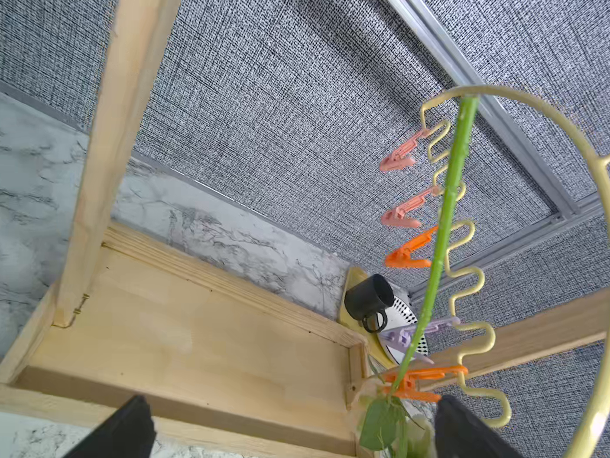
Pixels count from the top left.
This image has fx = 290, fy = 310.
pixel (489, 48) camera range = 20.1 inches
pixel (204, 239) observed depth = 22.0 inches
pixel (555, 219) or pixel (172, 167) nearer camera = pixel (172, 167)
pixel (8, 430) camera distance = 10.8 inches
